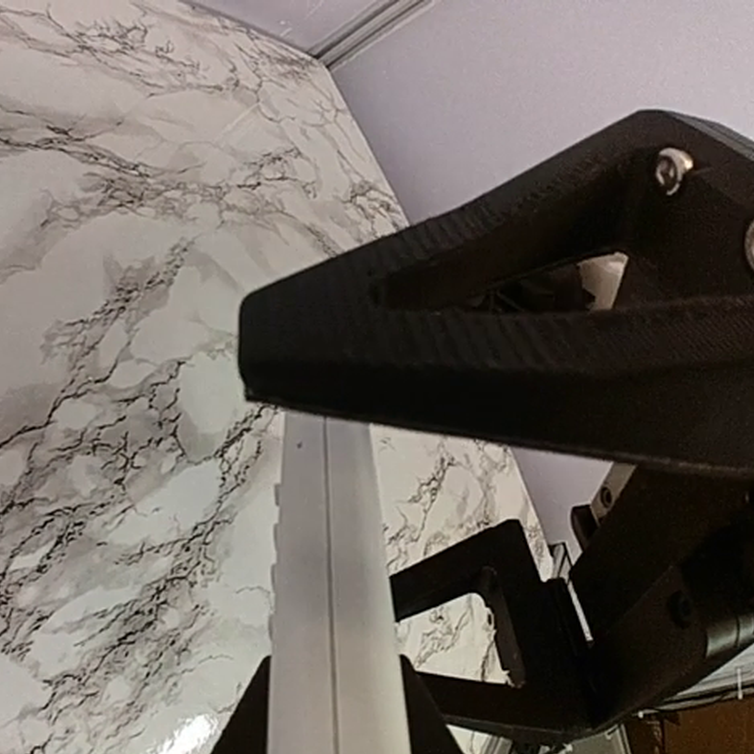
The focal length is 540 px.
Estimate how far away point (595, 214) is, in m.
0.070
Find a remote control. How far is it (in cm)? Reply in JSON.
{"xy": [330, 611], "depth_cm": 6.7}
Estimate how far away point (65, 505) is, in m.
0.200
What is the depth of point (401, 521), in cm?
38.4
